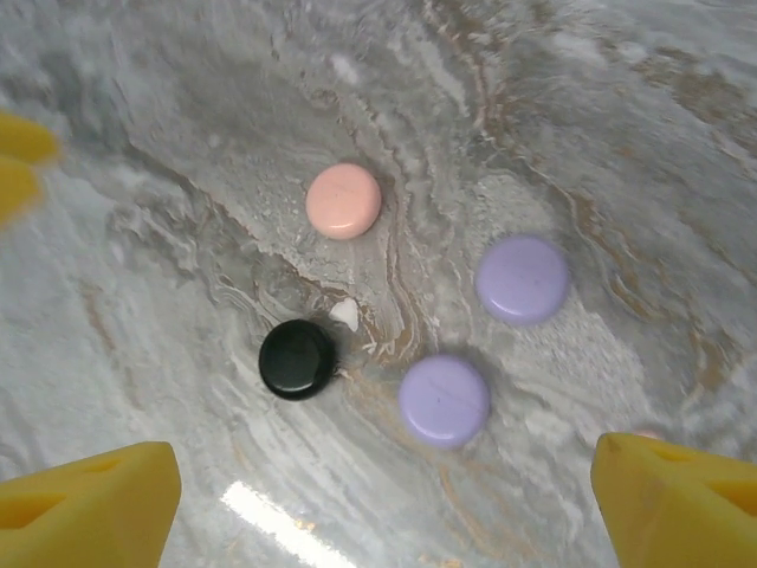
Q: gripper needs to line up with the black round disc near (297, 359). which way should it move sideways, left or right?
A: left
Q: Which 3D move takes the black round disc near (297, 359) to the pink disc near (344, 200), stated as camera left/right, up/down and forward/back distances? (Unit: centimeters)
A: right by 2.7, up by 9.7, forward by 1.4
